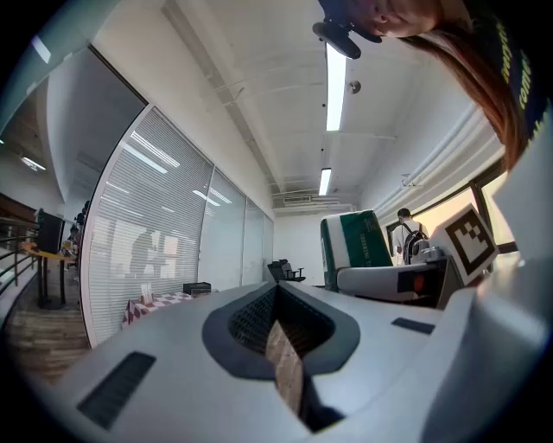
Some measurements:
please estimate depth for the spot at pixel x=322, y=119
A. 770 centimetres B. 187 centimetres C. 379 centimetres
B. 187 centimetres
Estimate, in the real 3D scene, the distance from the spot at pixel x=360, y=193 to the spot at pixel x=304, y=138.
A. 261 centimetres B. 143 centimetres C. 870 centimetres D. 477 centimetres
A. 261 centimetres
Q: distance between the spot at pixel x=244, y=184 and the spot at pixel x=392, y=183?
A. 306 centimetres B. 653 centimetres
A. 306 centimetres
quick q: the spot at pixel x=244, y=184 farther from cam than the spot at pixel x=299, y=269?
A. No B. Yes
A. No
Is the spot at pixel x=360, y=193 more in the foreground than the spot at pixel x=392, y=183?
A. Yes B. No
B. No
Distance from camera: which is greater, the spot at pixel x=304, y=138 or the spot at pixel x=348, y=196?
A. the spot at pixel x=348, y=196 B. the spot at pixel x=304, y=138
A. the spot at pixel x=348, y=196
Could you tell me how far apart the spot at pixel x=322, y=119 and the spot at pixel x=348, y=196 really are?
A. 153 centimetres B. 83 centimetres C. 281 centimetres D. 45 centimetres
C. 281 centimetres
